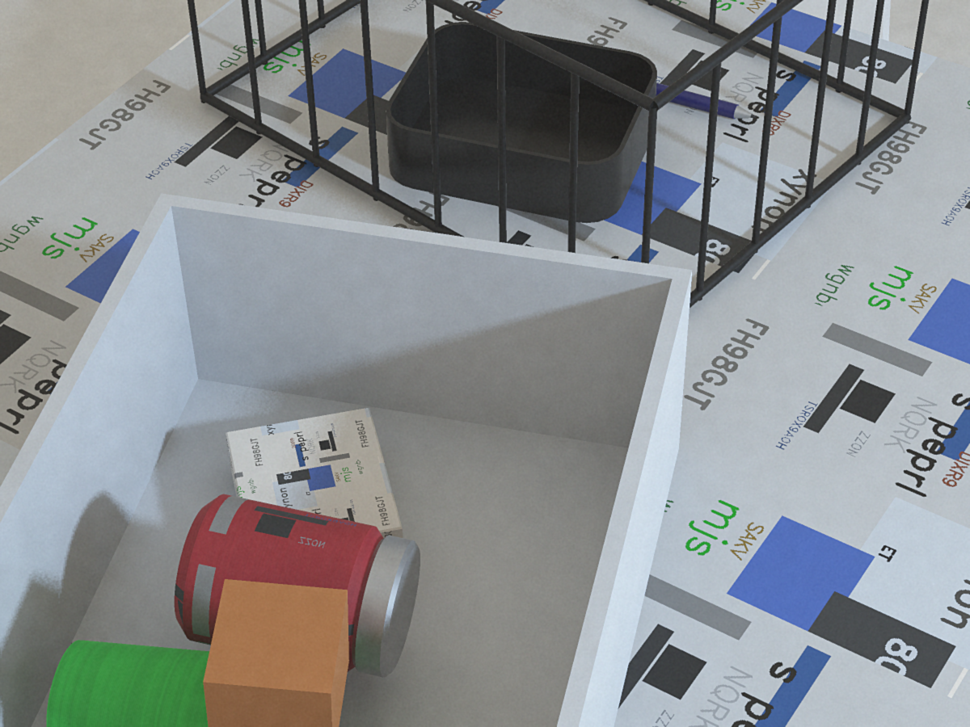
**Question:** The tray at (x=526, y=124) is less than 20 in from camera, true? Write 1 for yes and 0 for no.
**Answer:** 0

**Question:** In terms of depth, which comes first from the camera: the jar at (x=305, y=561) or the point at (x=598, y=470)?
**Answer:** the jar at (x=305, y=561)

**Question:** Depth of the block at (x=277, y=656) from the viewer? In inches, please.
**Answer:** 31.4 in

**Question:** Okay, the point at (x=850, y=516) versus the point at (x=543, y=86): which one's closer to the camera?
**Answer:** the point at (x=850, y=516)

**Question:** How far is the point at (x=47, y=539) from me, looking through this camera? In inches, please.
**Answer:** 35.5 in

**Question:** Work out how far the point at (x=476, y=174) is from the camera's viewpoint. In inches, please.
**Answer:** 45.9 in

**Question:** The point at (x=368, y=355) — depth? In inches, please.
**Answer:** 40.6 in

